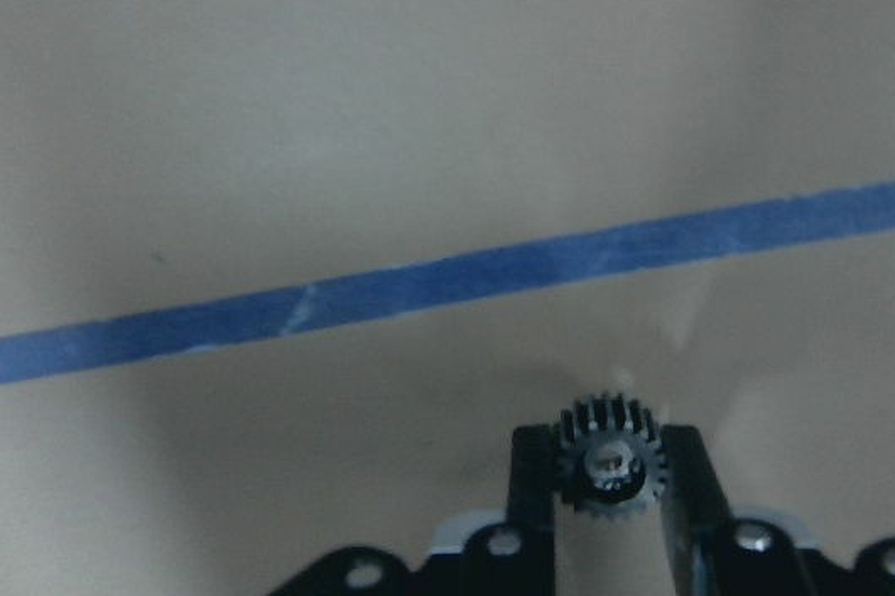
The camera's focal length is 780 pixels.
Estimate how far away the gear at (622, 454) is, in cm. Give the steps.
True size: about 1.9 cm
Endpoints: (560, 459), (662, 452)
Apparent size = sqrt((662 - 560)^2 + (459 - 452)^2) = 102 px
Distance from the camera = focal length * true size / apparent size = 780 * 1.9 / 102 = 14.5 cm
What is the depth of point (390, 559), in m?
0.11
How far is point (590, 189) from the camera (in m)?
0.15
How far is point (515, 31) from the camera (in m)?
0.14
